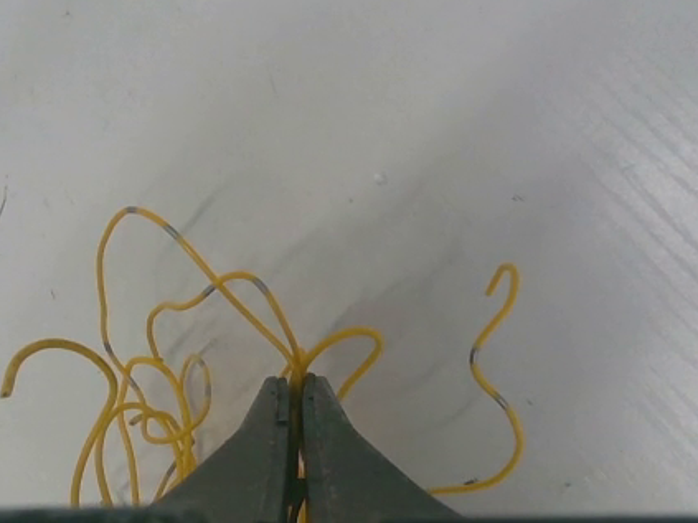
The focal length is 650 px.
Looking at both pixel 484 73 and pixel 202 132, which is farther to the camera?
pixel 202 132

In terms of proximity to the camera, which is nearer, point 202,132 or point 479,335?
point 479,335

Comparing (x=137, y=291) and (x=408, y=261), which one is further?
(x=137, y=291)

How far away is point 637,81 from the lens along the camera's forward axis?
0.510 ft

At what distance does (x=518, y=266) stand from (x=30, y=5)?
0.173 meters

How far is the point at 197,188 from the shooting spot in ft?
0.625

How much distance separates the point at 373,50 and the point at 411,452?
4.25 inches

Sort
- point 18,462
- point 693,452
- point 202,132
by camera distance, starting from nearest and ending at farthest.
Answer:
point 693,452 → point 202,132 → point 18,462

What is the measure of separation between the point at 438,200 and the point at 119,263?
0.101m

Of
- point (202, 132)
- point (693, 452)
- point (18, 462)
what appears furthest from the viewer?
point (18, 462)

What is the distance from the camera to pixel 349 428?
0.108 metres

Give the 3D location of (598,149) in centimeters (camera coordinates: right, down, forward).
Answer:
(5.9, -2.6, 15.8)

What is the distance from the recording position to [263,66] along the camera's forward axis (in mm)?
183

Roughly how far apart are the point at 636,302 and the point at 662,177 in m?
0.029

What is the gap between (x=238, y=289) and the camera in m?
0.188

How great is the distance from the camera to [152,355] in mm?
198

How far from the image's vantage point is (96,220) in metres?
0.202

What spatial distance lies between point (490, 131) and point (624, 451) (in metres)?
0.085

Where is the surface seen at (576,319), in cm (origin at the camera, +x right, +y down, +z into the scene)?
(5.6, 1.4, 16.1)

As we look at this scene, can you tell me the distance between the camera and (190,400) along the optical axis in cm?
19.4

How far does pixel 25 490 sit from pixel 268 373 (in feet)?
0.355

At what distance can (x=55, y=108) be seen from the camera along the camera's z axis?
0.672ft

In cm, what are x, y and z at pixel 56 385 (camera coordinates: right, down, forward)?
(-9.9, 4.2, 21.0)
